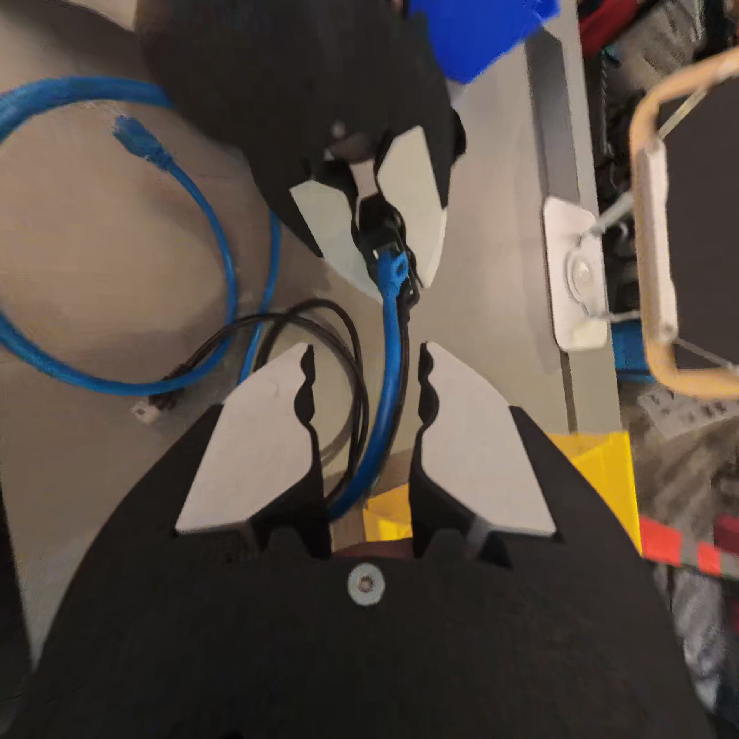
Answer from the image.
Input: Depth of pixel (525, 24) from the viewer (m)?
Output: 0.302 metres
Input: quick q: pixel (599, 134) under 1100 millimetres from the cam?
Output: no
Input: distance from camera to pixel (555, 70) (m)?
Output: 0.489 metres
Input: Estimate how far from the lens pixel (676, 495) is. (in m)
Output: 2.524 metres
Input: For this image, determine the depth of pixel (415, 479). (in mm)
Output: 72 millimetres
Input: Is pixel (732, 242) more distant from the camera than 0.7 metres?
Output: no
